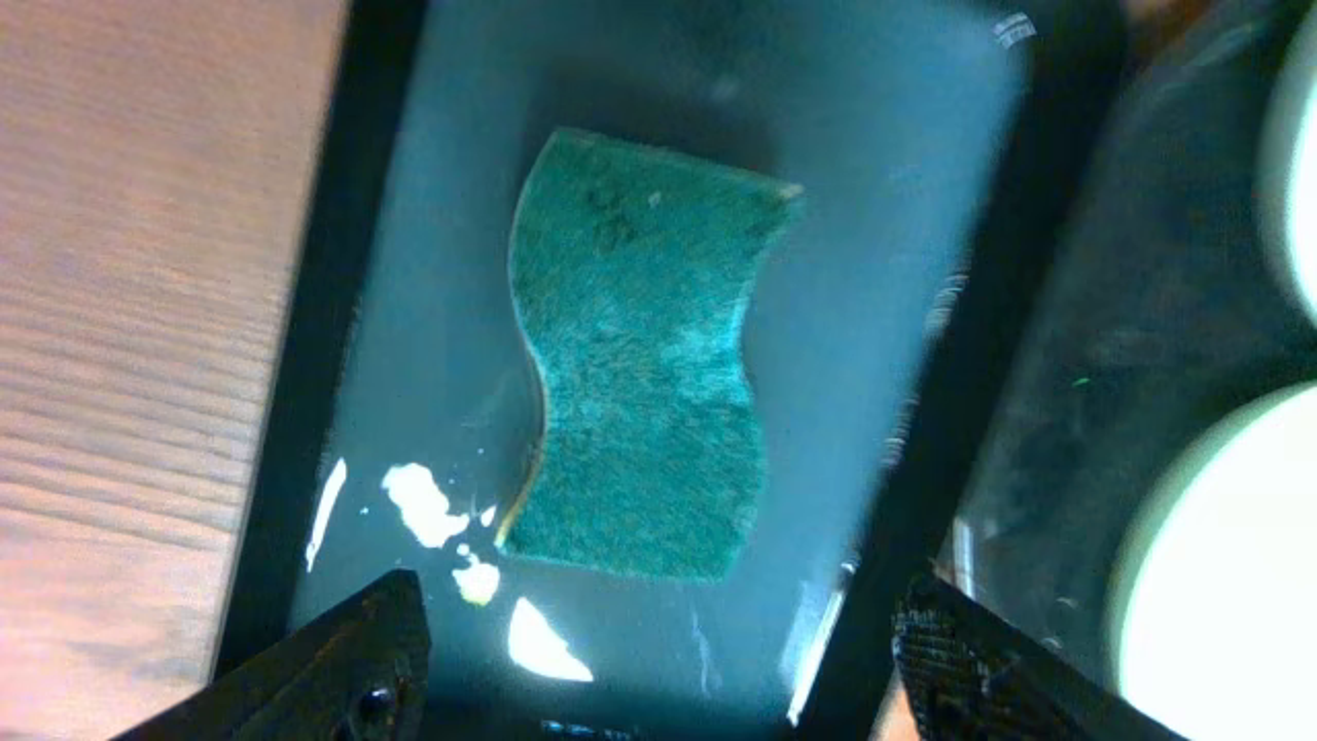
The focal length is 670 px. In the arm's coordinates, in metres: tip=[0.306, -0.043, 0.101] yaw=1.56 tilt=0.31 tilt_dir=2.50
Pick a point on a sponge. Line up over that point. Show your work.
Sponge: pixel (643, 350)
Where the gripper would land: (596, 426)
Error right in the image ≈ 0.013 m
Error up in the image ≈ 0.021 m
Image right, in the arm's axes = (cos(yaw), sin(yaw)) = (cos(1.56), sin(1.56)) = (0.011, 1.000)
Image up, in the arm's axes = (-sin(yaw), cos(yaw)) = (-1.000, 0.011)
Move = error right · image right + error up · image up = 0.013 · (0.011, 1.000) + 0.021 · (-1.000, 0.011) = (-0.021, 0.013) m
Target = tip + move = (0.306, -0.043) + (-0.021, 0.013) = (0.285, -0.030) m
Distance to move = √((-0.021)² + 0.013²) = 0.025 m
Lined up to begin with (within 0.02 m)? 0.025 ≥ 0.02, so no
